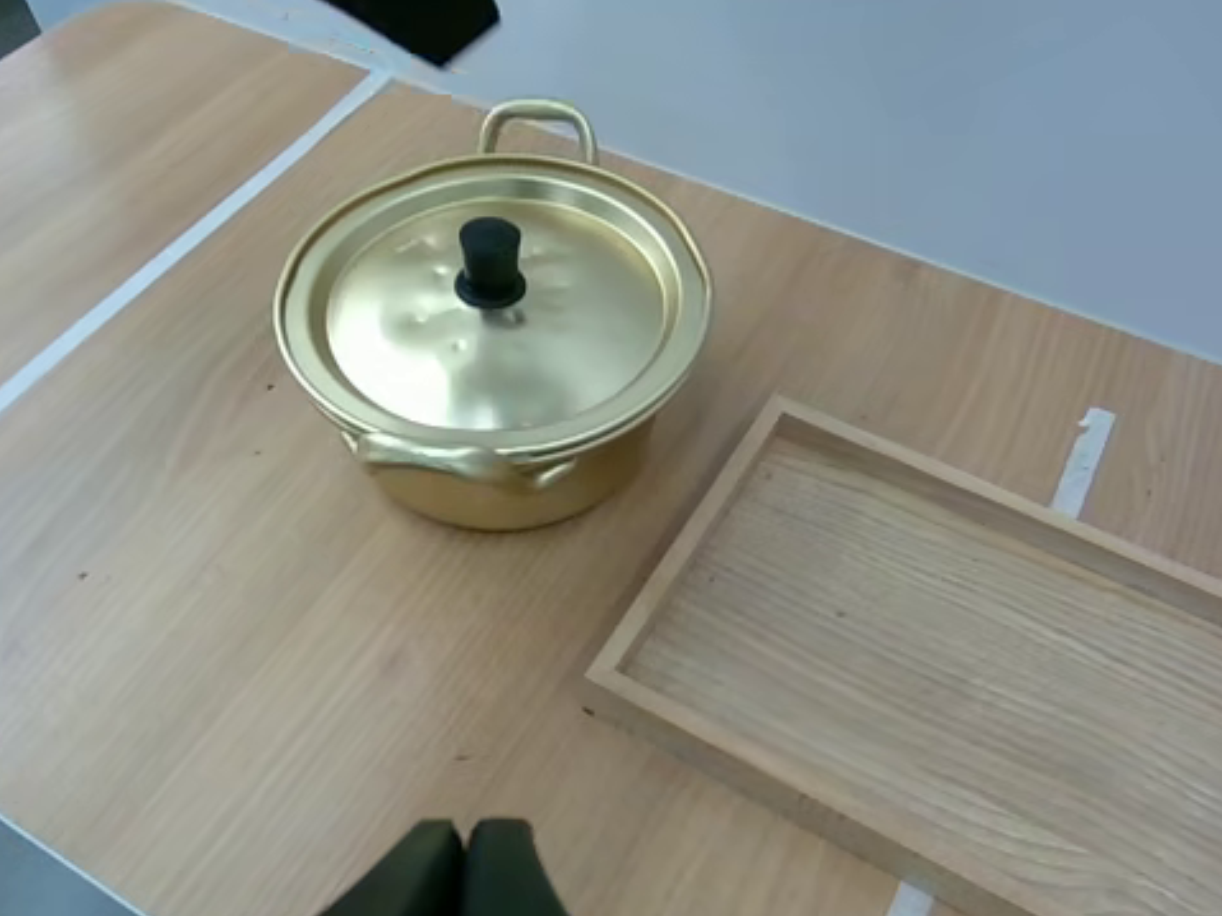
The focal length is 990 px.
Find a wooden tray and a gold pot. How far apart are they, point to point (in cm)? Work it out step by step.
Wooden tray: pixel (1121, 756), depth ≈ 34.9 cm
Gold pot: pixel (491, 317), depth ≈ 37.1 cm
Difference across the image ≈ 27.7 cm
Depth difference = 37.1 − 34.9 = 2.2 cm
Straight-line distance = √(difference across the image² + depth difference²) = √(27.7² + 2.2²) = 27.8 cm
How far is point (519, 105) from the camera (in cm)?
42.5
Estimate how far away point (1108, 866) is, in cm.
32.8
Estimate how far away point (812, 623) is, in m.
0.379
